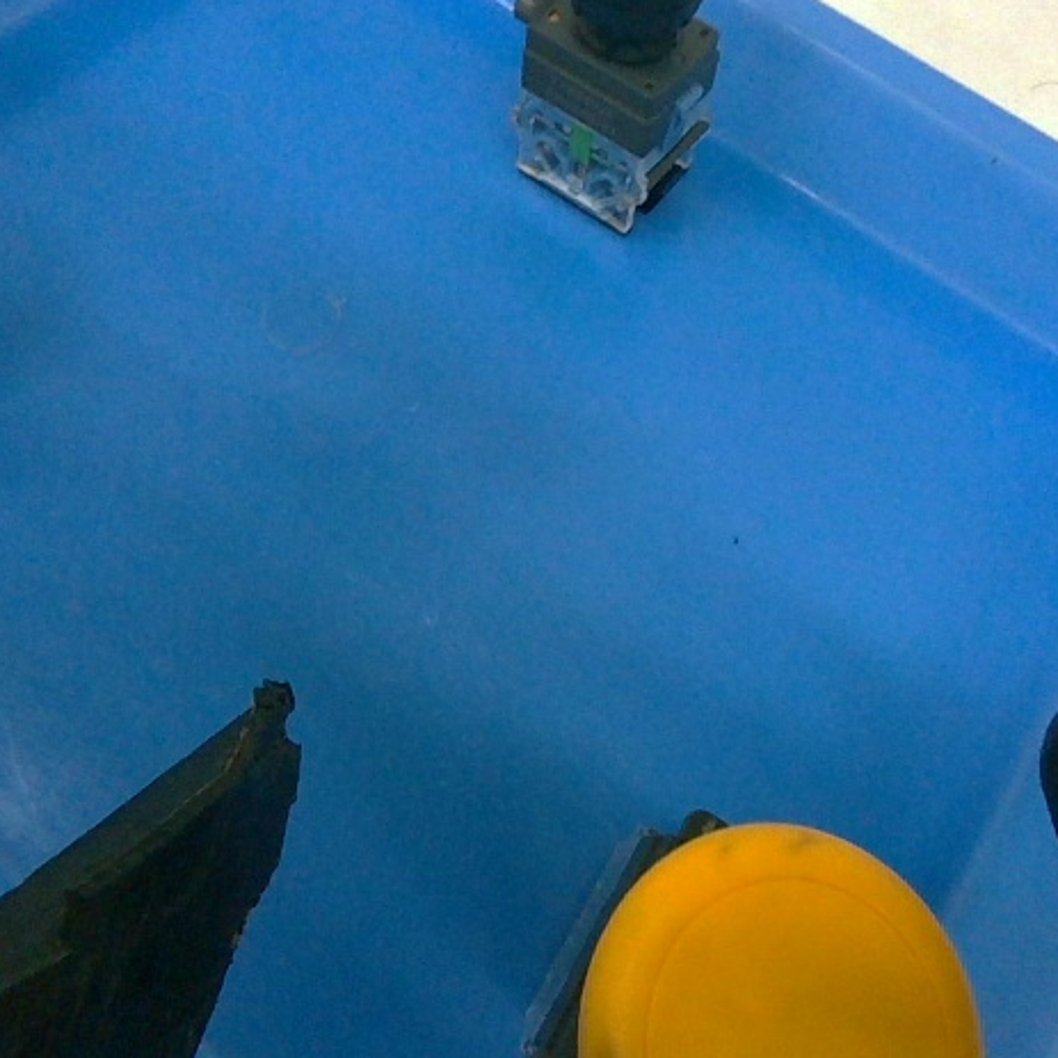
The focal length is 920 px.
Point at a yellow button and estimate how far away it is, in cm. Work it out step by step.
Location: (778, 951)
Edges: (599, 940), (949, 940)
Size in pixels = 949 − 599 = 350 px
Physical size ≈ 3.3 cm
Distance from the camera = focal length × physical size ÷ size in pixels = 920 × 3.3 ÷ 350 = 8.7 cm
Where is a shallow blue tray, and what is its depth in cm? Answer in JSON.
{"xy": [414, 419], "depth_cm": 18.7}
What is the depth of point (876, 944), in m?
0.082
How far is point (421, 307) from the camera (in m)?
0.198
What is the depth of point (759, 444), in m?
0.195
